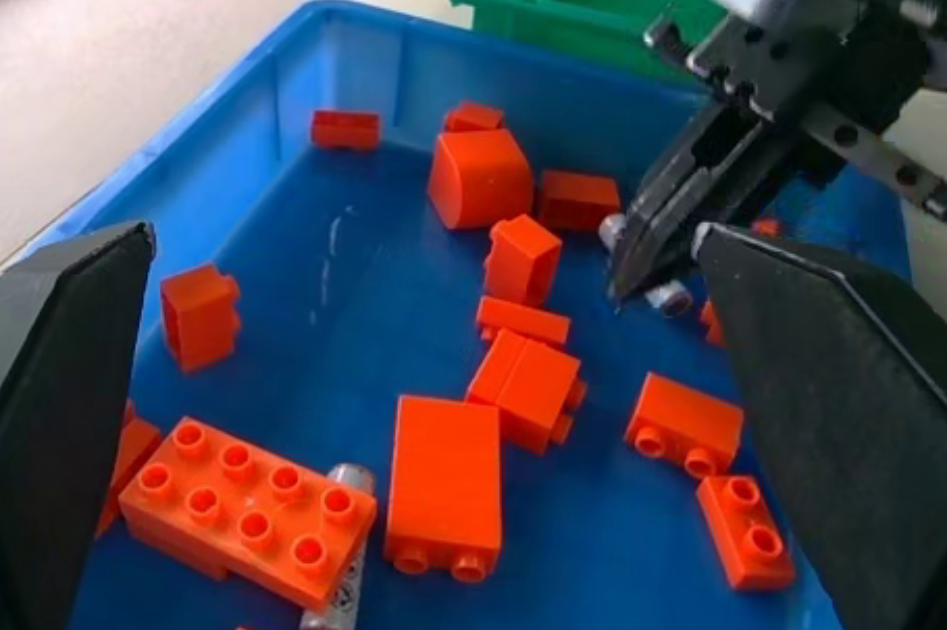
> Depth estimate for the slim silvery metal battery at pixel (329, 628), please. [mm]
184 millimetres
> How far is the small orange toy brick at pixel (746, 539) to the slim silvery metal battery at pixel (329, 628) in mm?
108 millimetres
> Planning a pinch grasp on the small orange toy brick at pixel (746, 539): how wide is it in mm?
16 millimetres
> Estimate depth: the small orange toy brick at pixel (746, 539). [mm]
205 millimetres
